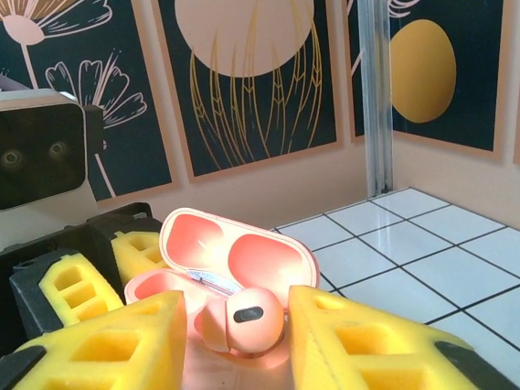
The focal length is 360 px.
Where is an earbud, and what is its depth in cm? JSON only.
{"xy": [244, 321], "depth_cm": 8.7}
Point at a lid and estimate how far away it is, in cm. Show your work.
Location: (200, 241)
Endpoints: (231, 280), (250, 226)
Apparent size = √((250 − 231)² + (280 − 226)²) = 57 px
Physical size ≈ 1.8 cm
Depth = focal length × physical size ÷ apparent size = 360 × 1.8 ÷ 57 = 11.4 cm
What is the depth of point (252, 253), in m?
0.110
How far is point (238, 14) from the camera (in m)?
0.637
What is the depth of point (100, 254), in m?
0.164
